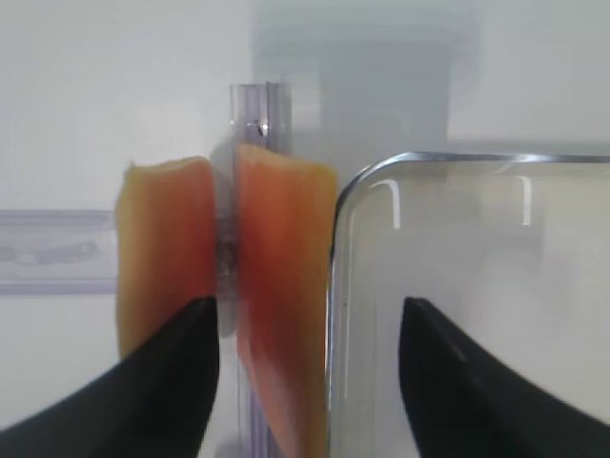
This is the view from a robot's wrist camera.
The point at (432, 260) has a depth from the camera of 19.9 centimetres.
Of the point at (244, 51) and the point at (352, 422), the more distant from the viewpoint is the point at (352, 422).
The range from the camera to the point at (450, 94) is 18.2 centimetres.
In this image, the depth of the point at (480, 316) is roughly 20.6 centimetres.
